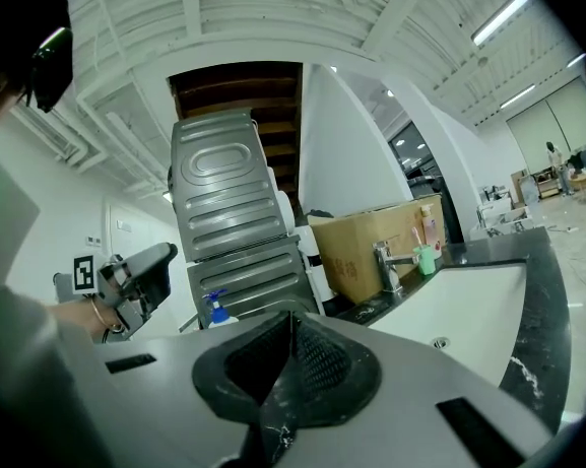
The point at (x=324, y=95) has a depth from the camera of 119.7 centimeters.
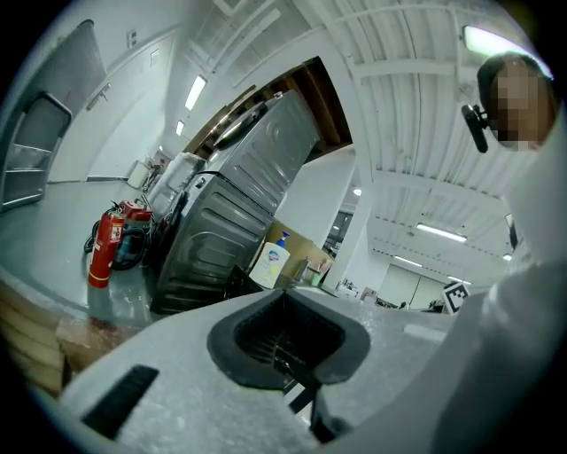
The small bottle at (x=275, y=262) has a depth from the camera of 43.6 centimeters.
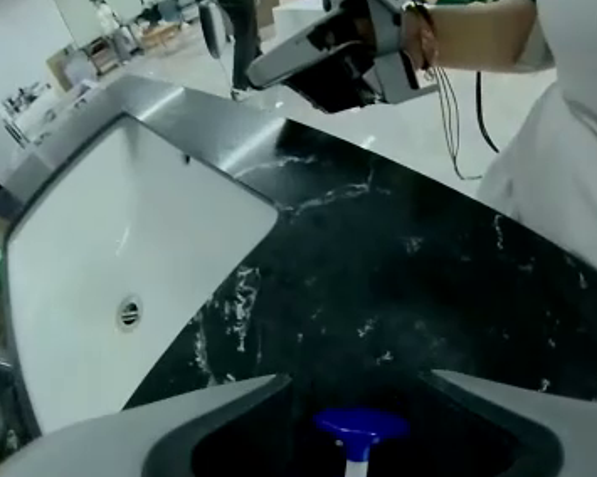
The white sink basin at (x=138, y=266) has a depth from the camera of 38.2 centimeters.
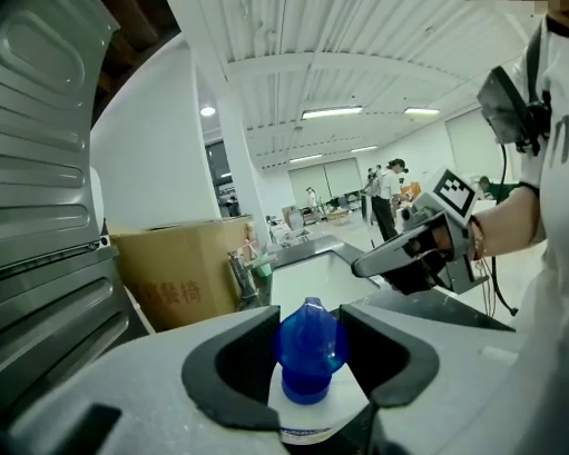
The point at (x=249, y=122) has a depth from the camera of 312.6 centimeters.
